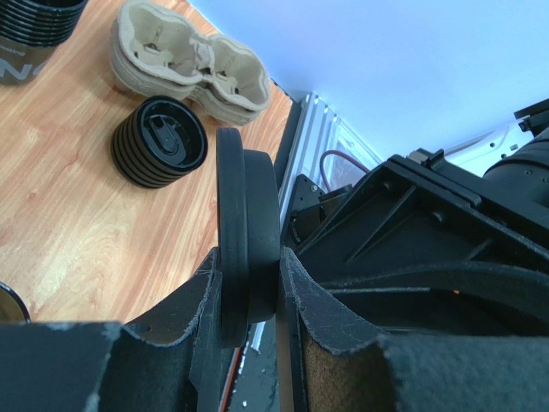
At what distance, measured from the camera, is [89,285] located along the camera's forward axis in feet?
1.194

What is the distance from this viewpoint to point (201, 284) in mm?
99

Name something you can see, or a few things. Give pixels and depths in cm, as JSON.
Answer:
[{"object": "black lid", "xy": [247, 223], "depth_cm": 11.4}, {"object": "pulp carrier", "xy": [191, 60], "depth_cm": 45.8}]

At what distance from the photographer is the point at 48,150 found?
1.229 feet

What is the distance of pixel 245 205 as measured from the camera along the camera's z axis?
0.378ft

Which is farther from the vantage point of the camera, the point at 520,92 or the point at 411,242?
the point at 520,92

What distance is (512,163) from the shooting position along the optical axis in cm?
19.8

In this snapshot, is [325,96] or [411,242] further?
[325,96]

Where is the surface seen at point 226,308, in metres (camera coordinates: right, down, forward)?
(-0.015, 0.032, 0.114)

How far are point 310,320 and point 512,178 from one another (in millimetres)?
159

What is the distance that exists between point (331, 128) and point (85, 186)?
1.683 feet

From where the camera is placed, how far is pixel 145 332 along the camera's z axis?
2.55 inches

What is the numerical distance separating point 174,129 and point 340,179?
0.399 m

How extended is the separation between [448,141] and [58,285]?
749mm

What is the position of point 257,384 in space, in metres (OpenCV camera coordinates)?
(-0.022, 0.225, 0.465)

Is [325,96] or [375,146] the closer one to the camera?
[325,96]

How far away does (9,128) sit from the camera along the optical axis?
0.354m

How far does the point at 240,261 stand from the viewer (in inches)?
4.38
